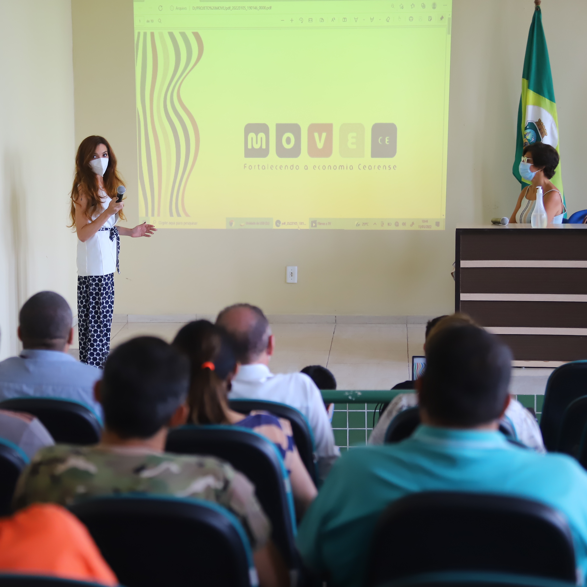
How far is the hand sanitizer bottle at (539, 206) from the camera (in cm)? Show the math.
Endpoints: (539, 186), (539, 228)
Actual span ≈ 27.4 cm
Span in the image = 228 − 186 = 42 px
Focal length ≈ 1870 px
Depth = focal length × actual span ÷ span in the image = 1870 × 27.4 ÷ 42 = 1220.0 cm
